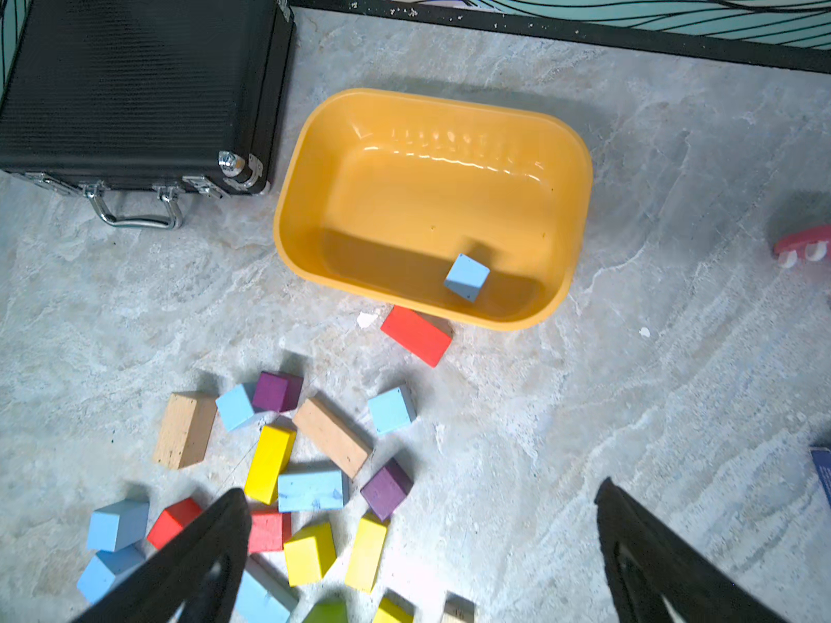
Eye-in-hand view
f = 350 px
Question: What movement along the gripper's own three axes takes its tips to the yellow tub at (304, 161)? Use centimeters.
Answer: left: 10, up: 6, forward: 28

